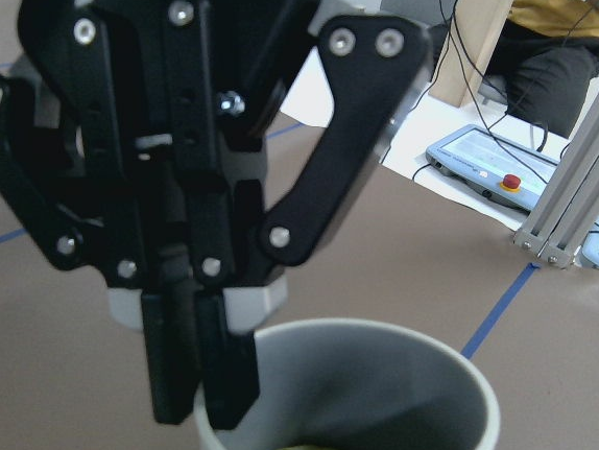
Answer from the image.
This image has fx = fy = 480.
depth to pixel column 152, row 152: 0.121 m
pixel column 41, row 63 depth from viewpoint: 0.122 m
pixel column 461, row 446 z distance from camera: 0.140 m
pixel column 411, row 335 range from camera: 0.159 m
